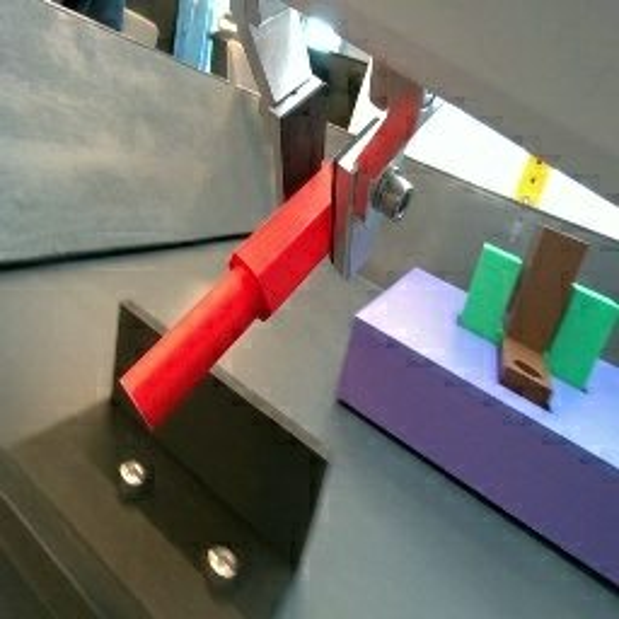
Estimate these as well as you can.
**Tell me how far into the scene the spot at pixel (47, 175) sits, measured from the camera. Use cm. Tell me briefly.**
Looks like 31.6 centimeters.

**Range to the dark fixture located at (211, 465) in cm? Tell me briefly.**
About 17.3 centimeters from the camera.

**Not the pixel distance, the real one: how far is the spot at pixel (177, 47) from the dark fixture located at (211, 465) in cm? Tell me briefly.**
roughly 339.7 centimeters

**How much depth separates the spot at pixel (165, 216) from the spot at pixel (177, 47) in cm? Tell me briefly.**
Just about 258.1 centimeters.

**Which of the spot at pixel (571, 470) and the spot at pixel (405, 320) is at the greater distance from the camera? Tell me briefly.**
The spot at pixel (405, 320) is more distant.

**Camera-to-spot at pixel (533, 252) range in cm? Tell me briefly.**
29.0 centimeters or so.

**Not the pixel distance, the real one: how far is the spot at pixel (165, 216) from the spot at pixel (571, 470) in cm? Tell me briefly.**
About 39.4 centimeters, straight-line.

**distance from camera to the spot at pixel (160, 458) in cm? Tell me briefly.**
Maybe 18.0 centimeters.

